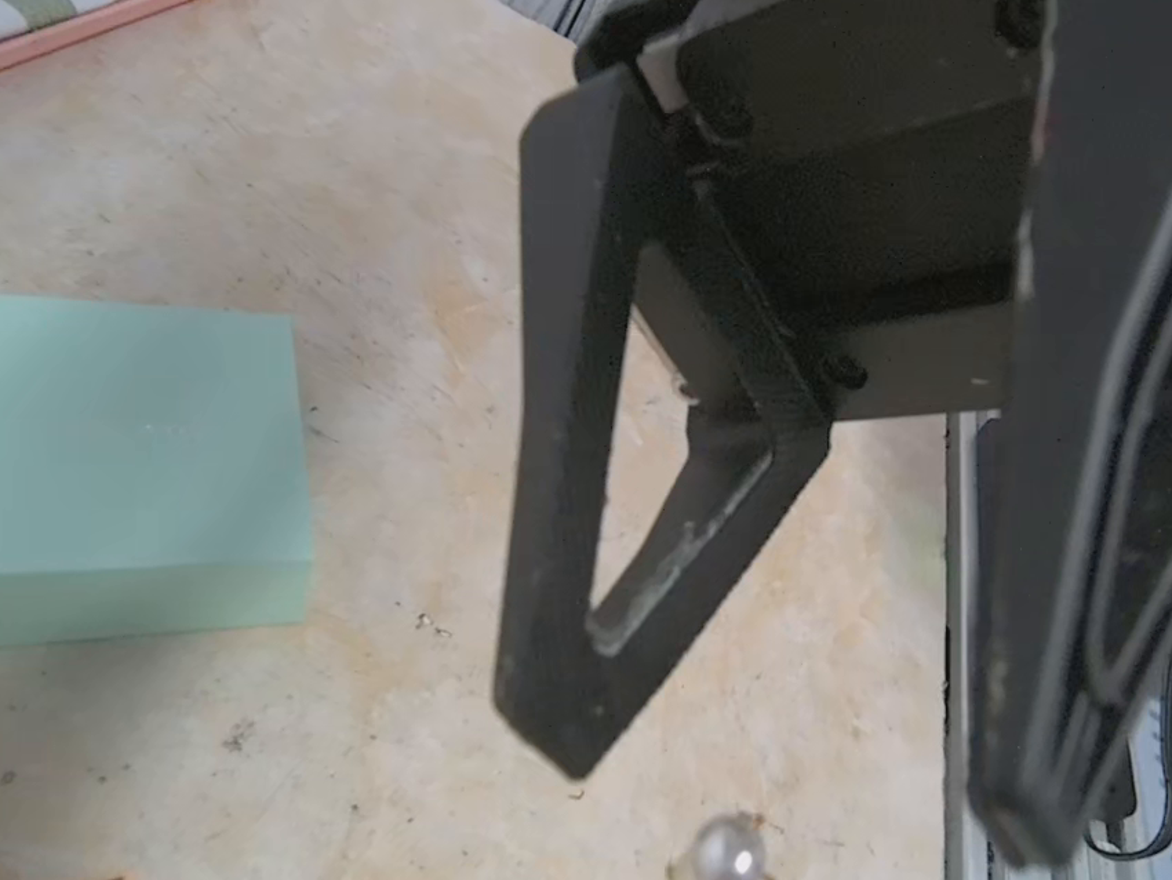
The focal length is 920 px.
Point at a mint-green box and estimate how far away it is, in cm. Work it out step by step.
Position in the image: (108, 505)
Endpoints: (103, 636), (127, 305)
Size in the image = √((127 − 103)² + (636 − 305)²) = 332 px
Actual size ≈ 9.5 cm
Depth = focal length × actual size / size in the image = 920 × 9.5 / 332 = 26.3 cm
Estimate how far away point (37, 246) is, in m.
0.33
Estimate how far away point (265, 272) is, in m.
0.36
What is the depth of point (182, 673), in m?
0.27
